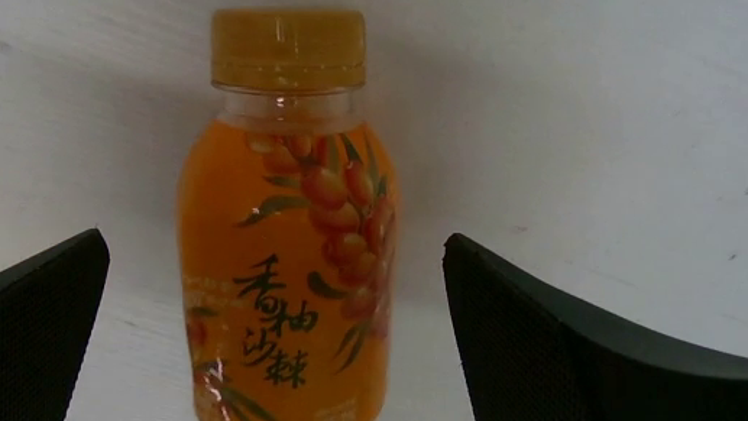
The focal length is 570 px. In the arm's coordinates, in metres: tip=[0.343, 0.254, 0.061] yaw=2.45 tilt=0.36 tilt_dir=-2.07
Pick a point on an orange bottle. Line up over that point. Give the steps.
Orange bottle: pixel (287, 229)
Where the gripper would land: (274, 239)
Gap right in the image ≈ 0.004 m
Gap up in the image ≈ 0.012 m
Image right, in the arm's axes = (cos(yaw), sin(yaw)) = (cos(2.45), sin(2.45)) = (-0.770, 0.638)
Image up, in the arm's axes = (-sin(yaw), cos(yaw)) = (-0.638, -0.770)
Move = gap right × image right + gap up × image up = 0.004 × (-0.770, 0.638) + 0.012 × (-0.638, -0.770) = (-0.011, -0.007) m
Target = tip + move = (0.343, 0.254) + (-0.011, -0.007) = (0.332, 0.247) m
Length of the move = √((-0.011)² + (-0.007)²) = 0.013 m
Lined up before moving (within 0.02 m)? 0.013 < 0.02, so yes
